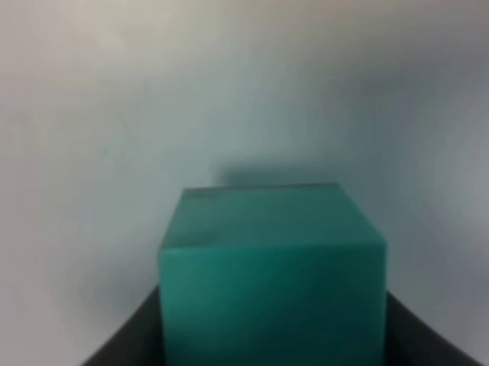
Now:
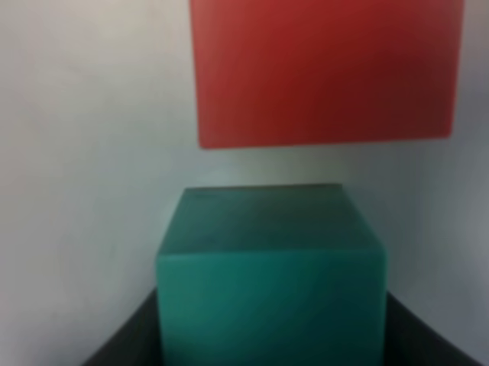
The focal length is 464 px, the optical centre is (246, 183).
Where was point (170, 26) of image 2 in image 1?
out of view
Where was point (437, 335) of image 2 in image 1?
on the gripper
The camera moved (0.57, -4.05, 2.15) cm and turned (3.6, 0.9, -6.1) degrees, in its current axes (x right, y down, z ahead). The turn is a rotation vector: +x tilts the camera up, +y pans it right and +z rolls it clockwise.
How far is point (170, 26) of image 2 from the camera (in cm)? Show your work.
In image 1: out of view, so can't triangulate
Depth: about 10.2 cm
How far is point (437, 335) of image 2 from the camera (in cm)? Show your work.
In image 1: it moves with the camera, so can't triangulate
Depth: about 10.2 cm
